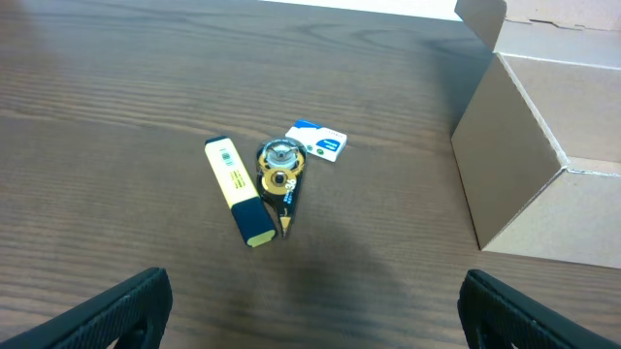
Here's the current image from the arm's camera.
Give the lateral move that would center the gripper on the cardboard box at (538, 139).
145 millimeters to the right or so.
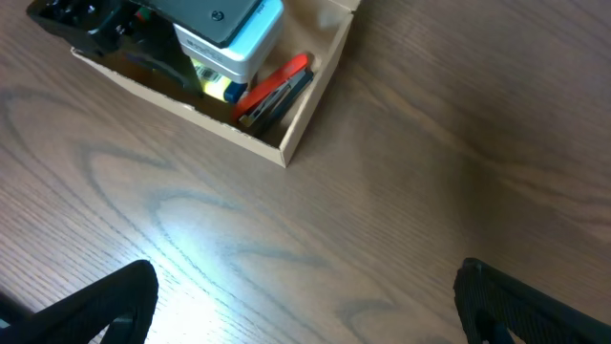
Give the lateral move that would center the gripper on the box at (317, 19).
12 millimeters to the right or so.
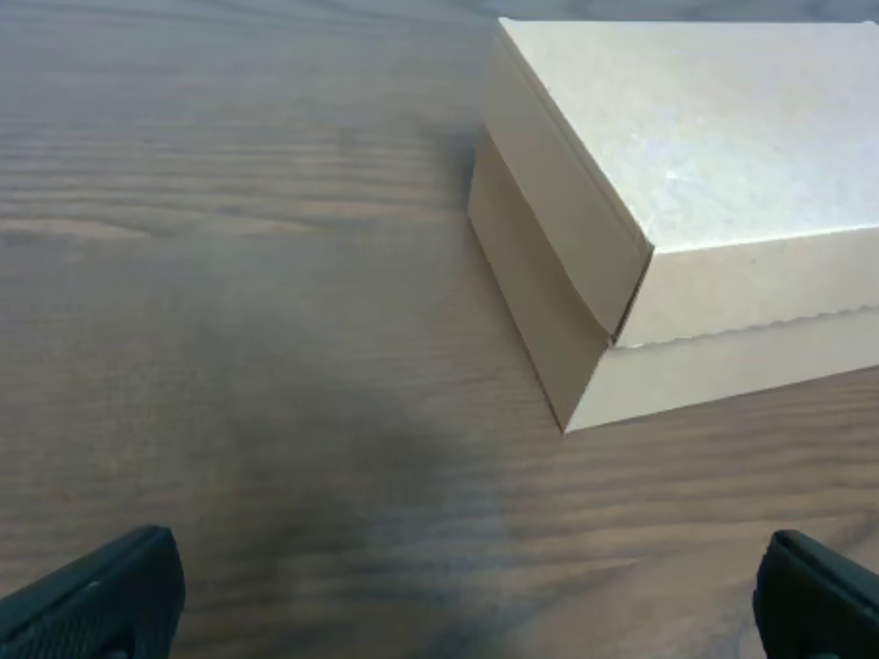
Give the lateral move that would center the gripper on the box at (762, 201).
90 millimeters to the right or so.
